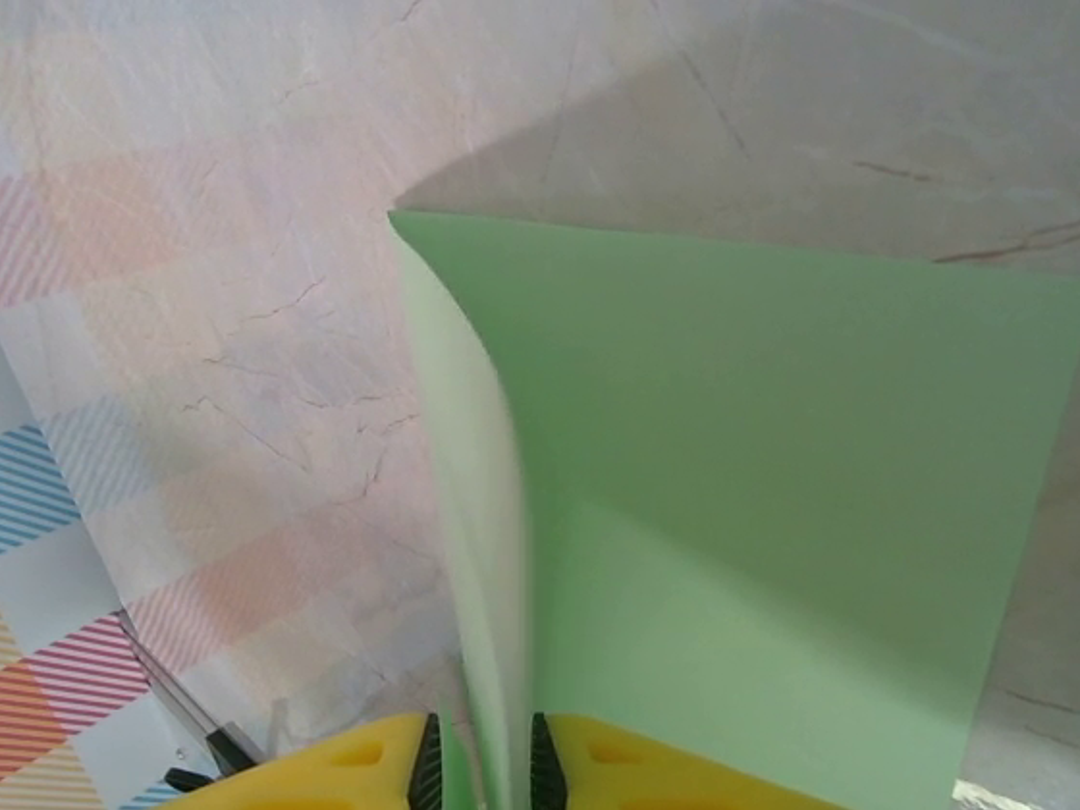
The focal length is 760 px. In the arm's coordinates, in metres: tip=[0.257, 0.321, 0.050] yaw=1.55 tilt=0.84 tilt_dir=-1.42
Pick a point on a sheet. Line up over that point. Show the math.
Sheet: pixel (772, 502)
Where the gripper would land: (673, 599)
Offset right in the image ~ 0.011 m
Offset up in the image ~ 0.024 m
Image right, in the arm's axes = (cos(yaw), sin(yaw)) = (cos(1.55), sin(1.55)) = (0.021, 1.000)
Image up, in the arm's axes = (-sin(yaw), cos(yaw)) = (-1.000, 0.021)
Move = offset right * image right + offset up * image up = 0.011 * (0.021, 1.000) + 0.024 * (-1.000, 0.021) = (-0.024, 0.012) m
New position = tip + move = (0.257, 0.321) + (-0.024, 0.012) = (0.233, 0.333) m
Length of the move = sqrt((-0.024)**2 + 0.012**2) = 0.027 m
Lined up already (within 0.02 m)? 0.027 >= 0.02, so no
